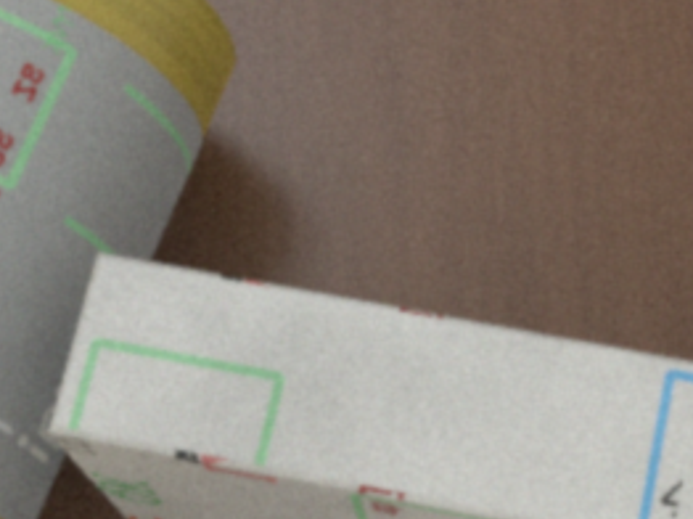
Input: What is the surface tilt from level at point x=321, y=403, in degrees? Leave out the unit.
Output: 0
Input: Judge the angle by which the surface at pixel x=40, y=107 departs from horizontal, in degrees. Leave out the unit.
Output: 35
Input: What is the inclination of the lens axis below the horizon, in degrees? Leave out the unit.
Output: 68
